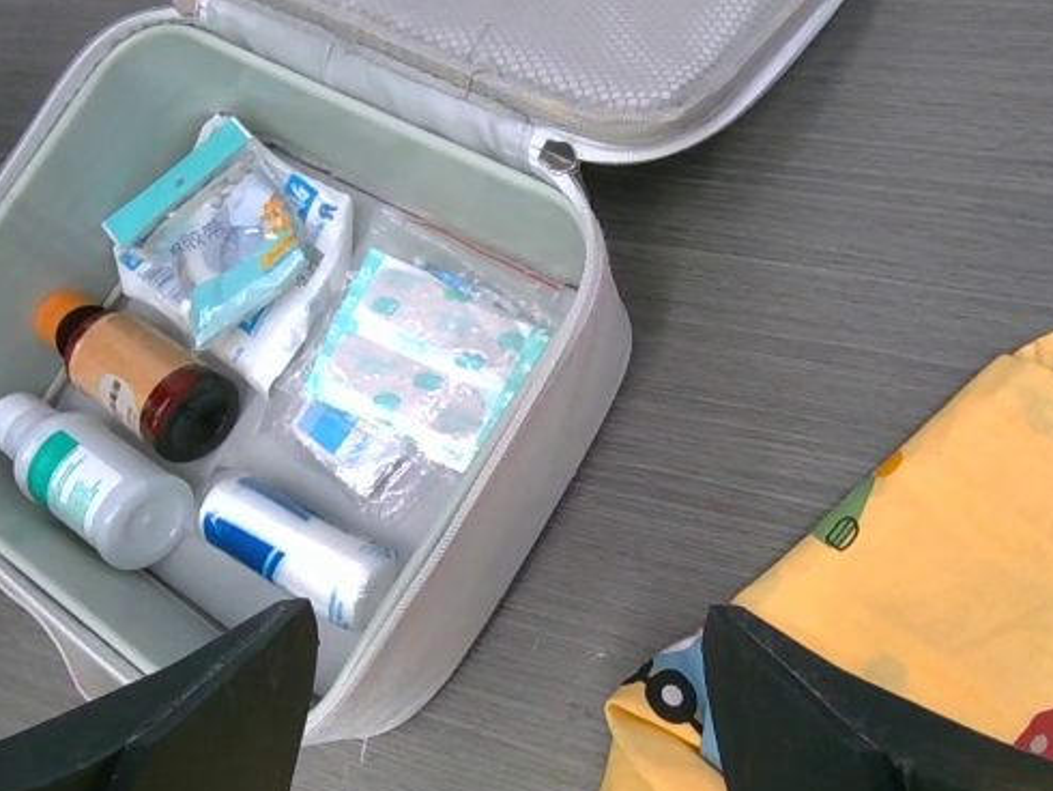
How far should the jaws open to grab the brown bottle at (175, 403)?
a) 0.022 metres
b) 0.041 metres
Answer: b)
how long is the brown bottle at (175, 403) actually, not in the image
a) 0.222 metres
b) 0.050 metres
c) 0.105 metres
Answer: c)
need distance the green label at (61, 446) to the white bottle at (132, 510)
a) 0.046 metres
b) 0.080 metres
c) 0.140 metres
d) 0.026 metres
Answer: a)
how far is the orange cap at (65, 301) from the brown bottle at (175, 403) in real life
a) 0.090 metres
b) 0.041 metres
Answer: a)
